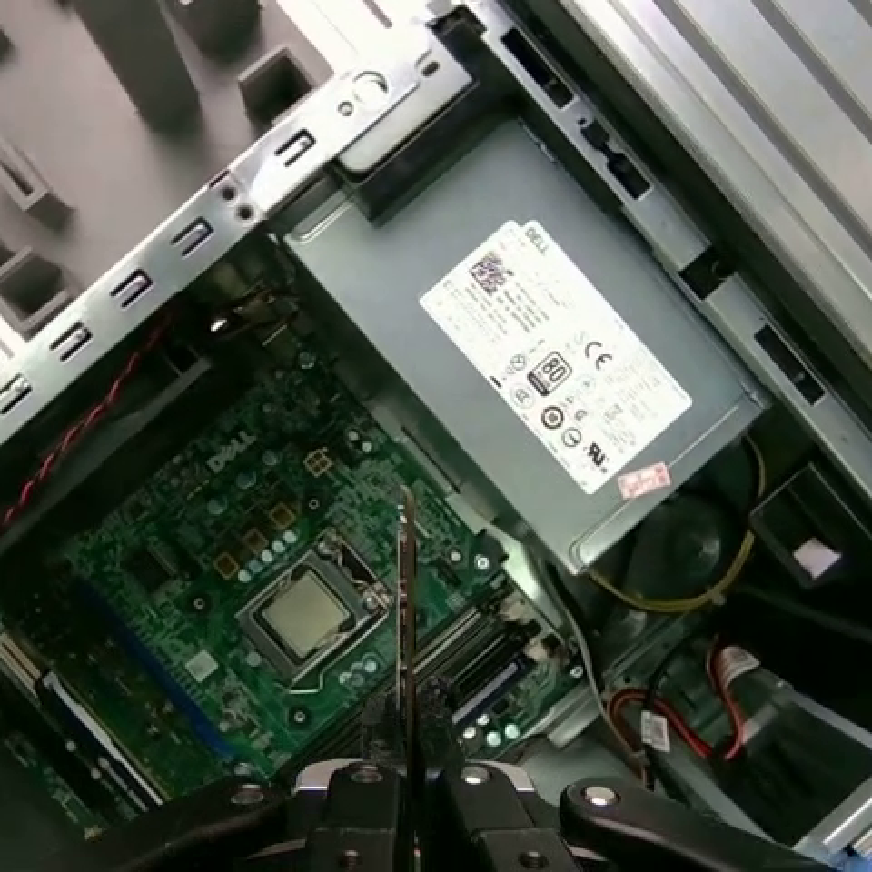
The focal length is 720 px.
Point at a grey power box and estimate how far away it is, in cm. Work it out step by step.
Position in the image: (527, 318)
Edge pixels: (422, 193), (669, 492)
Size in the image = sqrt((669 - 422)^2 + (492 - 193)^2) = 388 px
True size ≈ 11.7 cm
Depth = focal length * true size / size in the image = 720 * 11.7 / 388 = 21.7 cm
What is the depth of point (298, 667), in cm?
35.2
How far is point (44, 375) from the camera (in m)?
0.20
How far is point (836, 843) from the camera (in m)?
0.21
